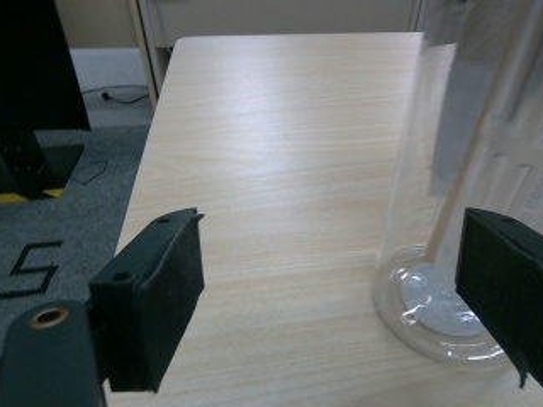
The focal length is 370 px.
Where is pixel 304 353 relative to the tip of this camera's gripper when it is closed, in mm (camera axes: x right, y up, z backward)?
(-4, -56, -43)

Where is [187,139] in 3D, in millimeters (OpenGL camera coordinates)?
(-67, 51, -302)

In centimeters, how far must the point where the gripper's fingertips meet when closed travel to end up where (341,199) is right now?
13.0

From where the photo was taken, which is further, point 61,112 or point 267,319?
point 61,112

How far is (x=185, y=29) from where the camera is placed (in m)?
1.631

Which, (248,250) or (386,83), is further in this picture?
(386,83)

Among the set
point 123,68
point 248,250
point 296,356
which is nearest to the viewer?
point 296,356

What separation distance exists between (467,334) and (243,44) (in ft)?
1.547

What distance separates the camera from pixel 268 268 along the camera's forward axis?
19.3cm

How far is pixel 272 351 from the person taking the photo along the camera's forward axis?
0.157 metres

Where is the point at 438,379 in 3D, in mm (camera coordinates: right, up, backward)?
(69, -72, -145)

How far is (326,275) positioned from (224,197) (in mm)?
88

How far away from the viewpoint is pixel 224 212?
0.230 metres

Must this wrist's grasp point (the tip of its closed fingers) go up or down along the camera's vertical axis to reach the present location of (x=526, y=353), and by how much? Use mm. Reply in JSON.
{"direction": "down", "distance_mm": 24}

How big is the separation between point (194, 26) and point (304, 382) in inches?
68.06

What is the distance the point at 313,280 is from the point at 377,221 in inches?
2.47

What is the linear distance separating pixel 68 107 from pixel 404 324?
5.204ft

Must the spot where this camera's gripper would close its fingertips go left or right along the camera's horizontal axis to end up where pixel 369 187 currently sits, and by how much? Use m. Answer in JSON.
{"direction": "right", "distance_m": 0.049}

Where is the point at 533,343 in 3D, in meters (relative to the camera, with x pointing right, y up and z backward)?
(0.053, -0.028, -0.069)

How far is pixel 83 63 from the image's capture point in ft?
5.839

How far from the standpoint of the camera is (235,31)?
1617mm

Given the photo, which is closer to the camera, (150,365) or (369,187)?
(150,365)

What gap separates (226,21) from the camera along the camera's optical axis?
159.3 cm

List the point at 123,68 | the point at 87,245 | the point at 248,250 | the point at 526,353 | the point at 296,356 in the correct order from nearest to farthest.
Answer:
the point at 526,353 < the point at 296,356 < the point at 248,250 < the point at 87,245 < the point at 123,68

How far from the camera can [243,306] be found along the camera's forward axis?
0.574ft

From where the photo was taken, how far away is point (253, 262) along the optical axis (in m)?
0.197

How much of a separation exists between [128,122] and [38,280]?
3.447 feet
